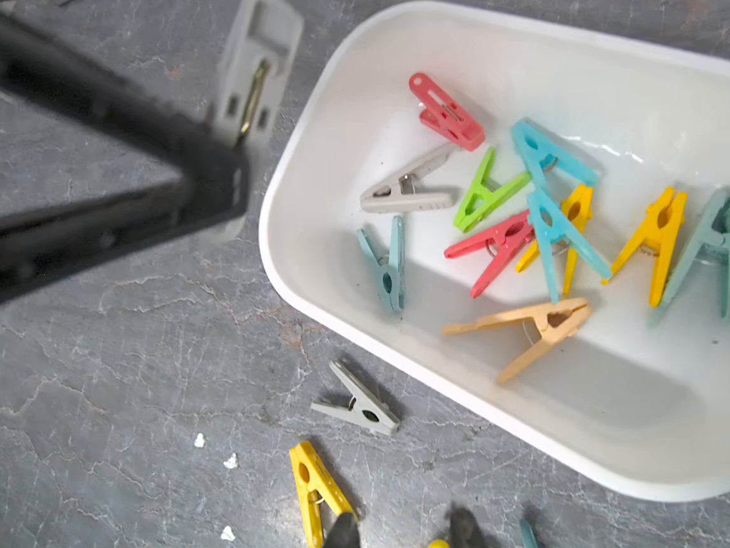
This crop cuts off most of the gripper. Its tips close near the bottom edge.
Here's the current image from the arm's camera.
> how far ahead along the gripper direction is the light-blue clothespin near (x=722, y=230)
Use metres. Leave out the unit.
0.142
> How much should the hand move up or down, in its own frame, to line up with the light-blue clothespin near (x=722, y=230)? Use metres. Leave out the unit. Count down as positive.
-0.021
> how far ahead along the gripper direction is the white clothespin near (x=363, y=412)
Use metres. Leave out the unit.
0.134
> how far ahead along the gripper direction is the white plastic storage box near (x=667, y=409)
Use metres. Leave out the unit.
0.102
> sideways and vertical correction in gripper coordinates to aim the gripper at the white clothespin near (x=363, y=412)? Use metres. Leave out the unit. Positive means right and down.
(-0.020, 0.080)
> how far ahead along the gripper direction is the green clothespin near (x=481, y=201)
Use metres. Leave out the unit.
0.191
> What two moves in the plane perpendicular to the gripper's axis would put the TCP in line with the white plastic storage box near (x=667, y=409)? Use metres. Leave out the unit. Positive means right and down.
(0.131, 0.051)
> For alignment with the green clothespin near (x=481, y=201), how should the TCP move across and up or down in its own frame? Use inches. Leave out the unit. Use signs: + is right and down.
(2.0, -0.8)
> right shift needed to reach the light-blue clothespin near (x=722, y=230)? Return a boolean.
true
